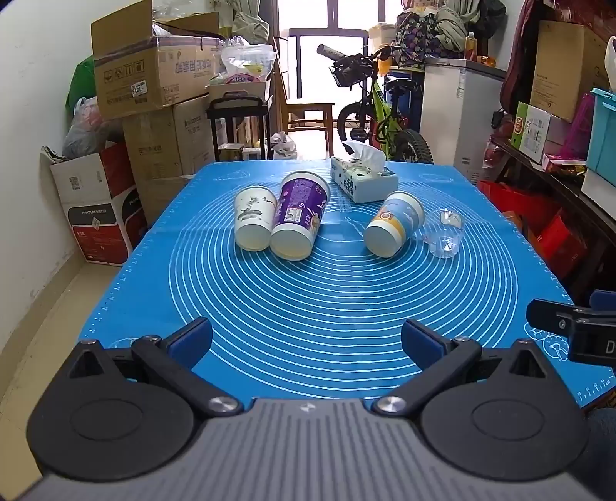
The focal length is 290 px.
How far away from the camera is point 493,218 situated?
457mm

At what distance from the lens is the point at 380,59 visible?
49.78 inches

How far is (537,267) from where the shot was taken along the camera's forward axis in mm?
343

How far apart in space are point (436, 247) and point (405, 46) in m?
1.89

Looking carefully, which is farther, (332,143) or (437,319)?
(332,143)

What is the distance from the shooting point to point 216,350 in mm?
255

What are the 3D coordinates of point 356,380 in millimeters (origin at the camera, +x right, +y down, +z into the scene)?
(40, 111, 230)

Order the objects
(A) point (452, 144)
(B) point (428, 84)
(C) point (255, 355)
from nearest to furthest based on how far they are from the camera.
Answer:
1. (C) point (255, 355)
2. (A) point (452, 144)
3. (B) point (428, 84)

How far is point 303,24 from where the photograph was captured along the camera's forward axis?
219.4 cm

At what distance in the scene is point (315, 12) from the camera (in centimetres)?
210.5

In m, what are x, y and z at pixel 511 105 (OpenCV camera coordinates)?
(0.906, -0.662, 0.933)

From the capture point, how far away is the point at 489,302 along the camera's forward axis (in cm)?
29.6

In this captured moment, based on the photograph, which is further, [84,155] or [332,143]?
[332,143]

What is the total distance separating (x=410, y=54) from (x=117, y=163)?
6.093 feet

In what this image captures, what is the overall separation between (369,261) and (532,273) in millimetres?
256

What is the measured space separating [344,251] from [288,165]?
34.7 centimetres

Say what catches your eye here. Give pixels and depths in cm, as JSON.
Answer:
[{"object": "blue-and-yellow cup", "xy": [393, 224], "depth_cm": 34.5}, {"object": "tabletop", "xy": [327, 301], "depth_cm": 31.0}, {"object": "white cup", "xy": [254, 222], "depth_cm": 35.4}]

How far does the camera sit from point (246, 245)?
1.218ft
